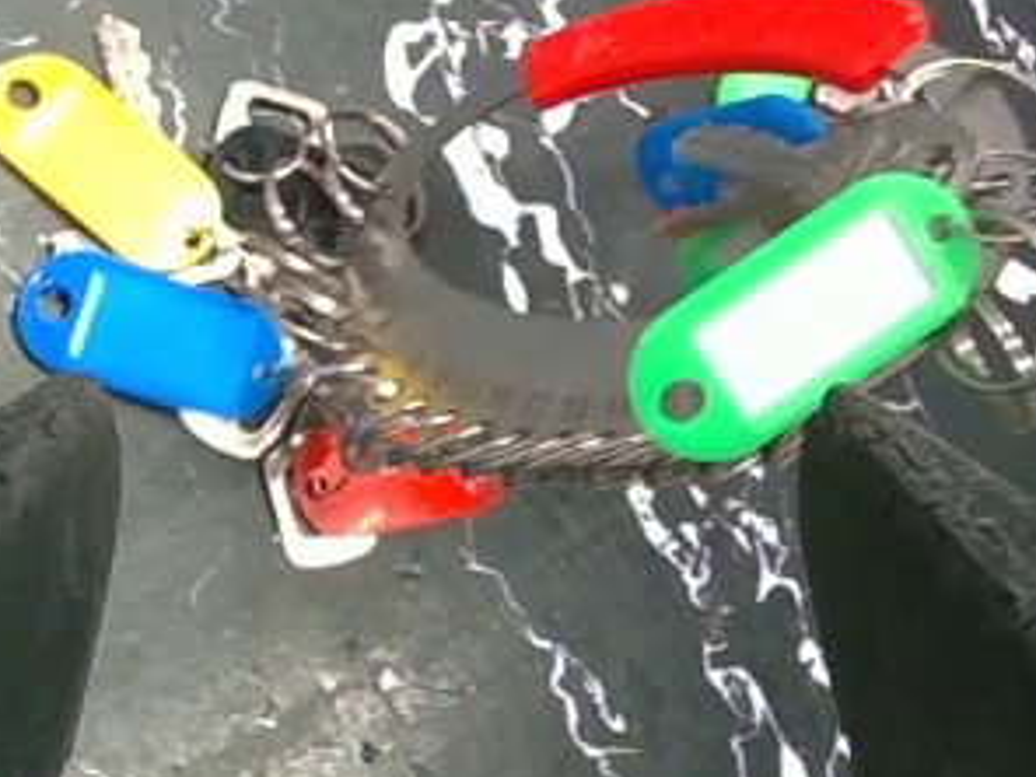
**Question:** how long the blue tag @ column 180, row 348 in real life
A rough figure will do. Answer in a sentence.
**Answer:** It measures roughly 2 inches.

**Question:** Can you estimate how far the yellow tag @ column 75, row 141 is from the red key @ column 355, row 505? A rough figure will do. Tell me briefly.
**Answer:** Estimated: 3 inches.

**Question:** Please report the distance between the lens and the red key @ column 355, row 505. A rough figure will do. Tell me briefly.
**Answer:** Looks like 11 inches.

**Question:** Tell me if the blue tag @ column 180, row 348 is wider than 1.3 inches.
**Answer:** no

